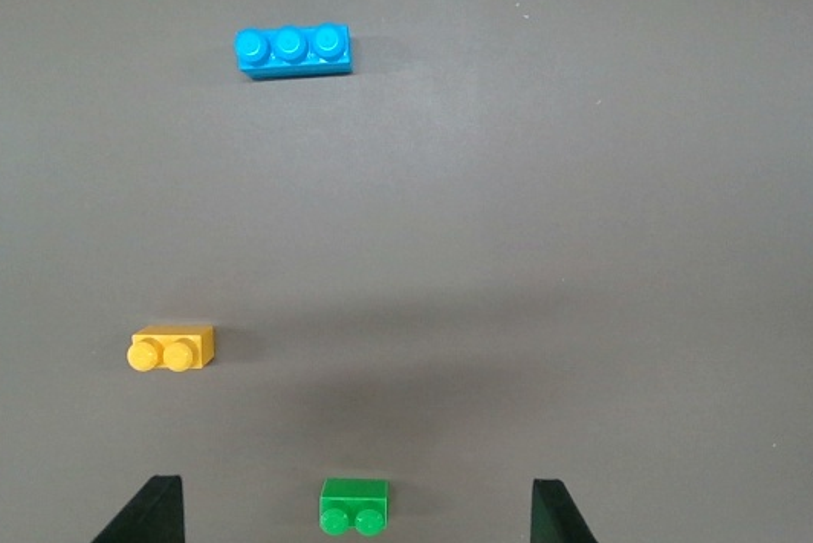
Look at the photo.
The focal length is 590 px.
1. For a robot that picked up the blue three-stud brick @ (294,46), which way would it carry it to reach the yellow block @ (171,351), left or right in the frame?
left
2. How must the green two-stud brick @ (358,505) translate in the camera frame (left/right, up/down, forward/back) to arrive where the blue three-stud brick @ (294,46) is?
left 4.9 cm / up 40.4 cm / back 6.5 cm
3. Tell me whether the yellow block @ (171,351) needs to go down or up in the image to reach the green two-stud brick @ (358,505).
down
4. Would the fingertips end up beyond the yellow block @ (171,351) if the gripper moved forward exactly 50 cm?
yes
